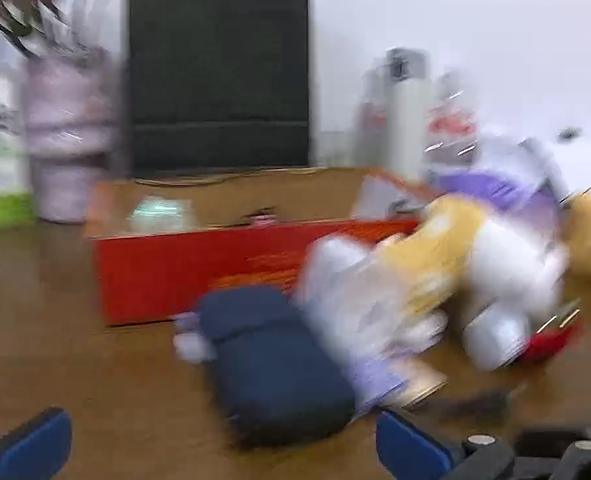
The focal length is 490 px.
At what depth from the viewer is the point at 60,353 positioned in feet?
0.992

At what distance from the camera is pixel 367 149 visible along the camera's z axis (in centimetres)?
75.7

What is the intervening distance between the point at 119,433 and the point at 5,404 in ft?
0.264

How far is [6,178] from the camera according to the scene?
592 mm

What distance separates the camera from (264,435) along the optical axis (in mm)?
222

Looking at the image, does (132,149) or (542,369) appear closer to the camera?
(542,369)

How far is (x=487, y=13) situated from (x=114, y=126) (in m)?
0.654

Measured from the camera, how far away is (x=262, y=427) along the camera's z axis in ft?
0.720

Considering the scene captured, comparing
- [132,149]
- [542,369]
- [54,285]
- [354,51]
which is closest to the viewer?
[542,369]

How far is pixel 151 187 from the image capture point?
0.541 m

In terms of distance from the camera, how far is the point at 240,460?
0.217 metres

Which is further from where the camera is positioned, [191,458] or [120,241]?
[120,241]

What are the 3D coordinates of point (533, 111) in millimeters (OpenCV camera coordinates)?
(457, -251, 837)

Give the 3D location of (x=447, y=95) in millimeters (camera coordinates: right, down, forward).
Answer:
(256, -242, 770)

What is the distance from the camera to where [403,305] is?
30.2cm

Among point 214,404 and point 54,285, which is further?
point 54,285

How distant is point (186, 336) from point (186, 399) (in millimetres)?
74

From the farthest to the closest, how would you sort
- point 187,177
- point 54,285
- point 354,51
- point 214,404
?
point 354,51
point 187,177
point 54,285
point 214,404

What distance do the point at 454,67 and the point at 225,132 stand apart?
0.422 meters

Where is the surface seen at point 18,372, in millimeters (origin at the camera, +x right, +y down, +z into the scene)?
(-180, 84, 276)

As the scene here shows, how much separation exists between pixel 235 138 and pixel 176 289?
32.6 cm

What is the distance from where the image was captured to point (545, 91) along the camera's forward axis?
2.725 ft

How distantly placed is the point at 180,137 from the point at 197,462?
489 mm
